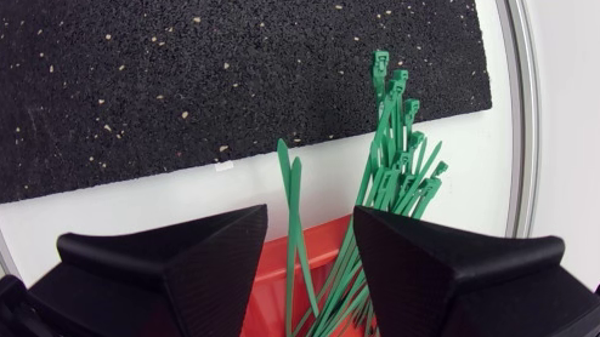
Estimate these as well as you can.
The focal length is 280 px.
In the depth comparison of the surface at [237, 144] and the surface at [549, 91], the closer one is the surface at [237, 144].
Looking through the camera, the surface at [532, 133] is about 29.1 centimeters away.
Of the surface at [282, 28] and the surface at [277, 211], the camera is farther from the surface at [277, 211].
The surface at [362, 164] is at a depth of 24.7 centimeters.
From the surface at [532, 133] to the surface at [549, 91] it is 7.6 centimeters.
